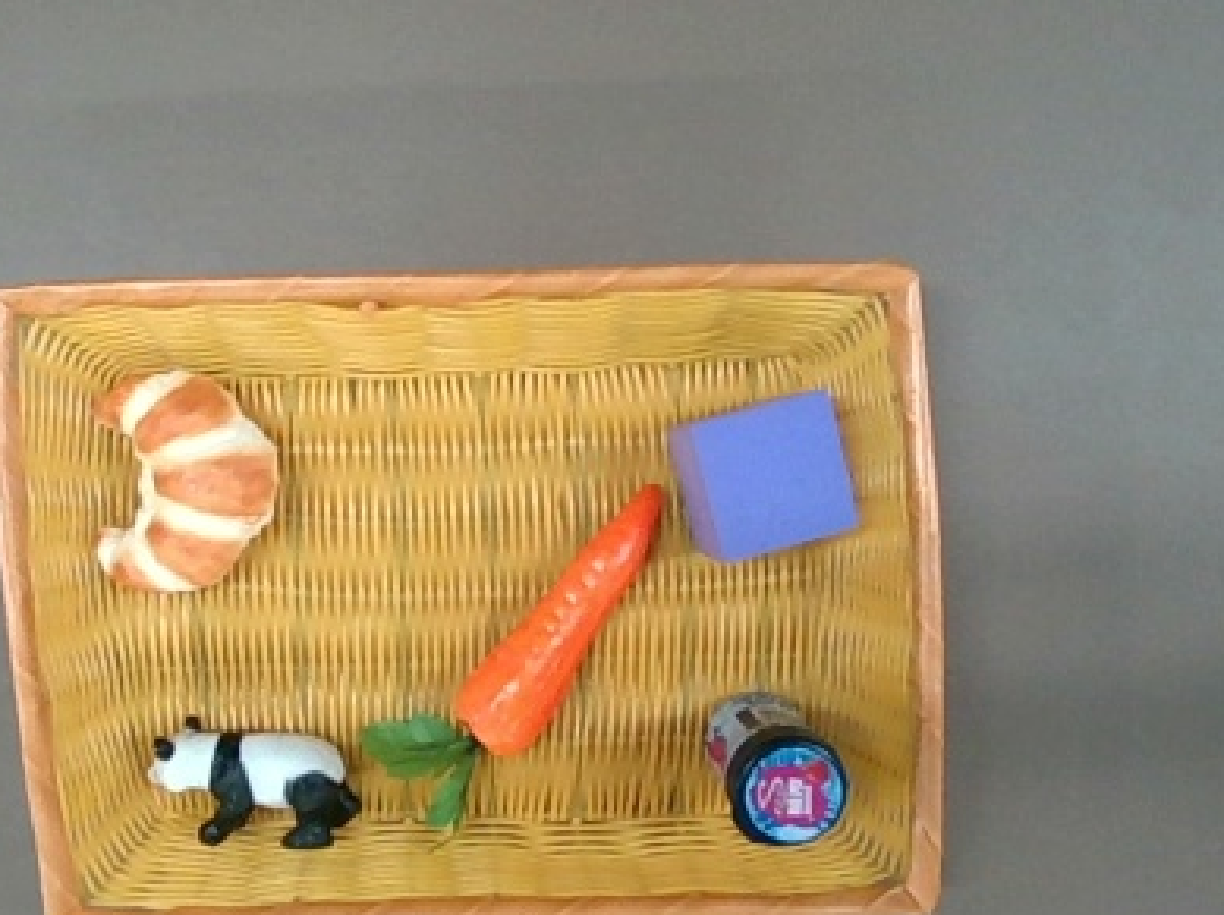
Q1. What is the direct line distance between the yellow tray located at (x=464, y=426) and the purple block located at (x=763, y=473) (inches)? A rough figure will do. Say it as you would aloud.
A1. six inches

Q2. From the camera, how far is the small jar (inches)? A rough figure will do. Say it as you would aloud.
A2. twenty inches

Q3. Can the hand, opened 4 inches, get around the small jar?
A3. yes

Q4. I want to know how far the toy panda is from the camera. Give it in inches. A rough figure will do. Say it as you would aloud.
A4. twenty-two inches

